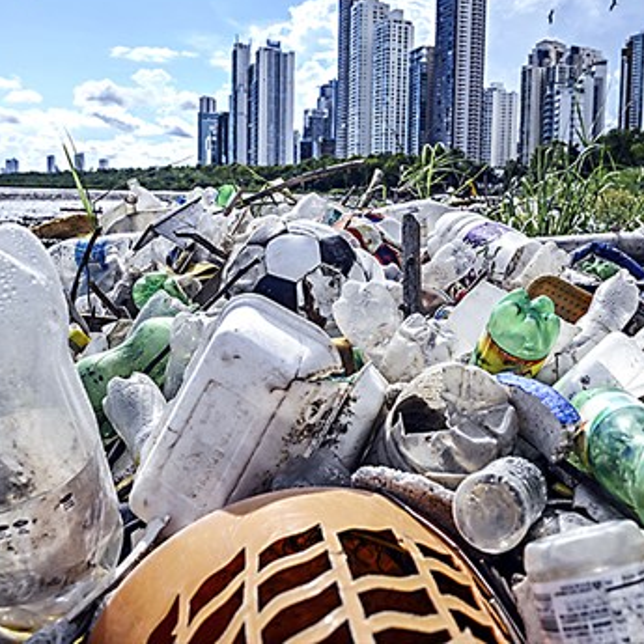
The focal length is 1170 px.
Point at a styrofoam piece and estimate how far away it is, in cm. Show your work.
Position in the image: (234, 411)
Endpoints: (148, 519), (299, 316)
Size in the image = √((299 - 148)² + (519 - 316)²) = 253 px
Actual size ≈ 21.2 cm
Distance from the camera = focal length · actual size / size in the image = 1170 · 21.2 / 253 = 98.0 cm
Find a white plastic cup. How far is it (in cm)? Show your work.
Position in the image: (499, 504)
Endpoints: (465, 538), (534, 465)
Size in the image = √((534 - 465)² + (538 - 465)²) = 100 px
Actual size ≈ 7.9 cm
Distance from the camera = focal length · actual size / size in the image = 1170 · 7.9 / 100 = 92.4 cm
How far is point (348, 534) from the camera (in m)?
0.812
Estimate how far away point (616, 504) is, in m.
0.967
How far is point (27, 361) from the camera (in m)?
0.920
